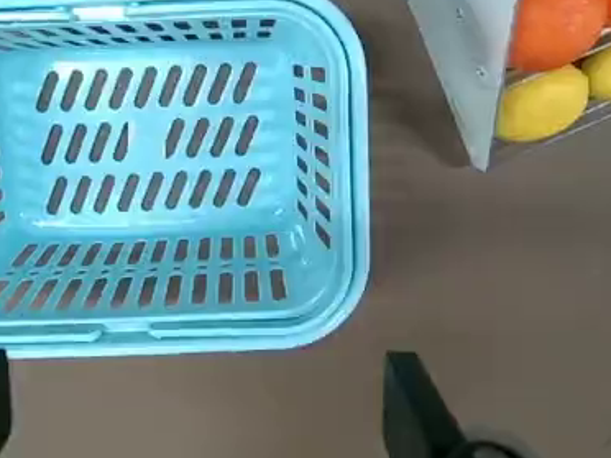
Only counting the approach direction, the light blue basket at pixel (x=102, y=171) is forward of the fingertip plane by 42 cm.
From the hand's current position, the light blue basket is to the left.
